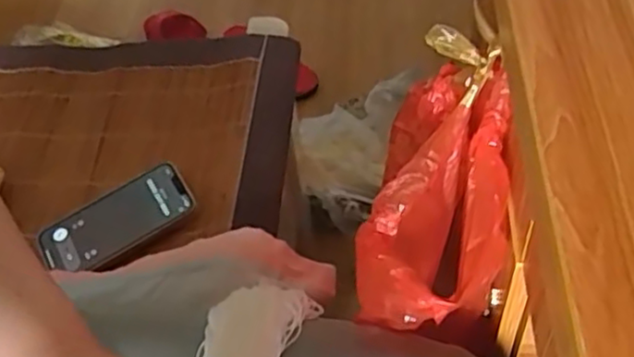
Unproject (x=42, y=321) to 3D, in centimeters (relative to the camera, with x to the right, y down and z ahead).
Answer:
(-11.1, 5.7, 27.3)

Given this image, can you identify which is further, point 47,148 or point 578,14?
point 47,148

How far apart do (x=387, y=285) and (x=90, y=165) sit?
0.435 m

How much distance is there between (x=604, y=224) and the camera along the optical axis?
0.672ft

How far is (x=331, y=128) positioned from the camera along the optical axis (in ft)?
3.880

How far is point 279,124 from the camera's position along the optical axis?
0.733 m

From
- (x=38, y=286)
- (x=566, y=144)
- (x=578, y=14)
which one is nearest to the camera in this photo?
(x=566, y=144)

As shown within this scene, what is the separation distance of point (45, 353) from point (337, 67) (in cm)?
159.0

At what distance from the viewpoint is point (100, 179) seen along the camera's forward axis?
709mm

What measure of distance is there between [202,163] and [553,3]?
460mm

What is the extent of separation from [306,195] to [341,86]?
2.420 feet

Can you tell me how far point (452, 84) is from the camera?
0.450 meters

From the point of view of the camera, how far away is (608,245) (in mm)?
200

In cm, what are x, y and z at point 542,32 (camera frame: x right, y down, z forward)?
(8.9, -5.7, 26.8)

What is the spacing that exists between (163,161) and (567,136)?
52.4 centimetres

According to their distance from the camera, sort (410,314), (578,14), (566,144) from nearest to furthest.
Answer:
1. (566,144)
2. (578,14)
3. (410,314)

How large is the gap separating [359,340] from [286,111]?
0.360m

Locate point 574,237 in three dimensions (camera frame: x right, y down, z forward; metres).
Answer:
(0.077, 0.018, 0.204)

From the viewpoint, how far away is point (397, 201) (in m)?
0.409

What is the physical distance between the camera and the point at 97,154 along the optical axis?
0.722 meters

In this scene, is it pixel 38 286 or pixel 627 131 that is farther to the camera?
pixel 38 286

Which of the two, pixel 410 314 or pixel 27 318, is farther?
pixel 410 314

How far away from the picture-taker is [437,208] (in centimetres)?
44.9
